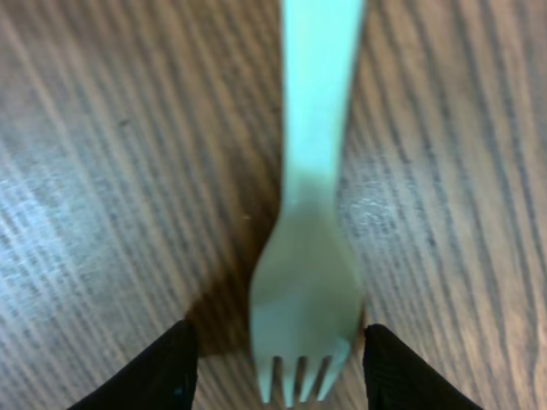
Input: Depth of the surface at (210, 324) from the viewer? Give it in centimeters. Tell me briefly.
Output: Around 9.6 cm.
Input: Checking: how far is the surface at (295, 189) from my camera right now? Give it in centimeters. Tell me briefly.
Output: Somewhere near 8.8 cm.
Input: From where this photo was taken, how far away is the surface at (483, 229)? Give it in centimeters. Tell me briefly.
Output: It's roughly 9.5 cm from the lens.
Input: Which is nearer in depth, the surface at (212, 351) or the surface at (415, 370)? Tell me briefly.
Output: the surface at (415, 370)
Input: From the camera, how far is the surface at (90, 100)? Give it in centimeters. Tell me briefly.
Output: The depth is 8.0 cm.
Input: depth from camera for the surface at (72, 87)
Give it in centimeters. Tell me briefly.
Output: Roughly 7.9 cm.
